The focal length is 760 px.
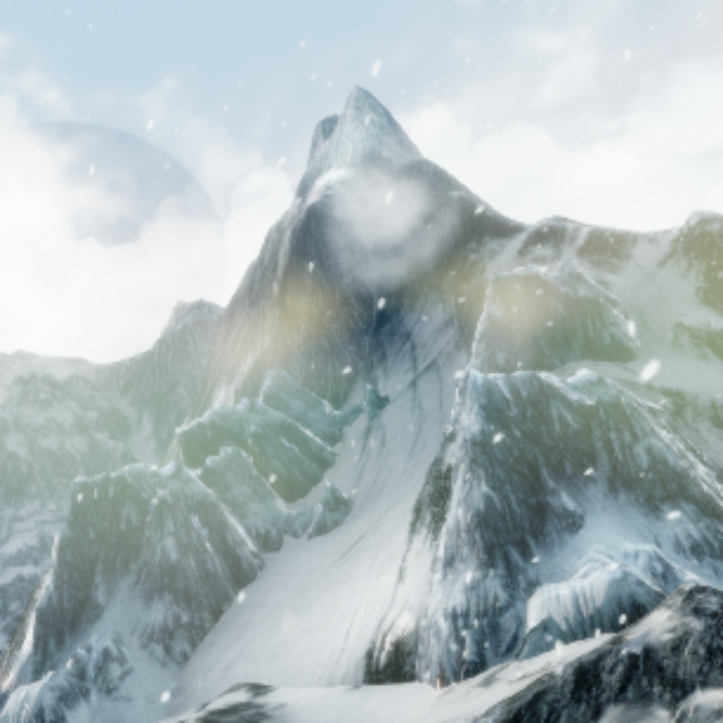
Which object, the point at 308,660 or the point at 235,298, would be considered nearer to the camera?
the point at 308,660

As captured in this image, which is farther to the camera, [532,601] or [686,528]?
[686,528]

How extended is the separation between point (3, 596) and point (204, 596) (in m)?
34.9

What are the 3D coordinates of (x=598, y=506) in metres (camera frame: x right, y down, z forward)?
(5.02, 3.04, 15.94)

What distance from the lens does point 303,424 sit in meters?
34.7

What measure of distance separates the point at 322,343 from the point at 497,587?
2617cm

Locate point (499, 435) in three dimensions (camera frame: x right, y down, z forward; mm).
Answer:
(3315, 1755, 18030)

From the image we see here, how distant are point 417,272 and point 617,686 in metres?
34.7

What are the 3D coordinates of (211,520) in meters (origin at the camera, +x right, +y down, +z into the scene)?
(-4.83, 5.14, 25.03)

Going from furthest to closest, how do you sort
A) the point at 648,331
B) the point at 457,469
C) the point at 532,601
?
the point at 648,331
the point at 457,469
the point at 532,601

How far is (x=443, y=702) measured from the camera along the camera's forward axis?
12.3 meters

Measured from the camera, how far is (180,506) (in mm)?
24836

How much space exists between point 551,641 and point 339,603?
8830 mm

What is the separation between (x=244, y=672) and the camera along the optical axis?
1884cm

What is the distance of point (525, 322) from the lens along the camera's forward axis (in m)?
25.9

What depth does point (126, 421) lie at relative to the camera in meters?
77.1

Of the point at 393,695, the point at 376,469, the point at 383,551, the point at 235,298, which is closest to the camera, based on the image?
the point at 393,695

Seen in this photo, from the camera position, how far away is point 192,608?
2211 centimetres

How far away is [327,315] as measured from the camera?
4126 centimetres

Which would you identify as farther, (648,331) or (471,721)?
(648,331)

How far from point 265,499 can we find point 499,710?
19.9 meters

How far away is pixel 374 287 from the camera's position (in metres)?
42.3

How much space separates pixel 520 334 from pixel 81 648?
16263 millimetres
